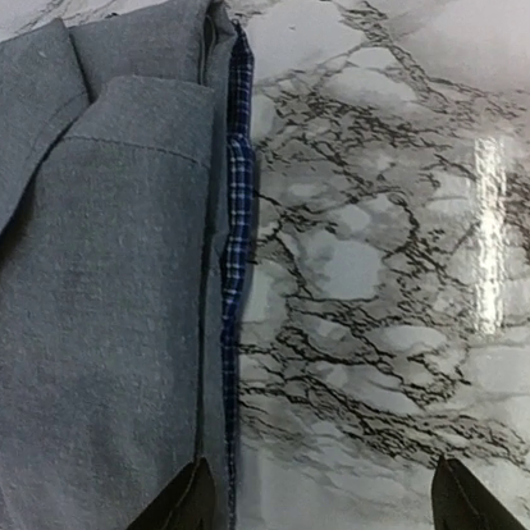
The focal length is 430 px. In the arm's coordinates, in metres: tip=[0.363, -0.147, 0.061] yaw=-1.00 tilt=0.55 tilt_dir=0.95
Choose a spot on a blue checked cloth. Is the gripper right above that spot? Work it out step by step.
Blue checked cloth: pixel (238, 132)
Spot straight below the gripper: (357, 420)
Offset right in the picture ~ -0.041 m
Offset up in the picture ~ 0.106 m
Picture right, in the arm's axes = (cos(yaw), sin(yaw)) = (cos(-1.00), sin(-1.00)) = (0.540, -0.841)
Picture up, in the arm's axes = (-sin(yaw), cos(yaw)) = (0.841, 0.540)
Move = offset right * picture right + offset up * picture up = -0.041 * (0.540, -0.841) + 0.106 * (0.841, 0.540) = (0.067, 0.092) m
New position = tip + move = (0.363, -0.147) + (0.067, 0.092) = (0.430, -0.055) m
Distance to move = sqrt(0.067**2 + 0.092**2) = 0.114 m
Lined up (within 0.02 m)? 0.114 >= 0.02, so no
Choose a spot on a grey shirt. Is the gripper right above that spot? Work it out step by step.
Grey shirt: pixel (62, 243)
Spot straight below the gripper: (357, 420)
Offset right in the picture ~ -0.080 m
Offset up in the picture ~ 0.061 m
Picture right, in the arm's axes = (cos(yaw), sin(yaw)) = (cos(-1.00), sin(-1.00)) = (0.540, -0.841)
Picture up, in the arm's axes = (-sin(yaw), cos(yaw)) = (0.841, 0.540)
Move = offset right * picture right + offset up * picture up = -0.080 * (0.540, -0.841) + 0.061 * (0.841, 0.540) = (0.008, 0.100) m
New position = tip + move = (0.363, -0.147) + (0.008, 0.100) = (0.371, -0.047) m
Distance to move = sqrt(0.008**2 + 0.100**2) = 0.100 m
Lined up (within 0.02 m)? 0.100 >= 0.02, so no
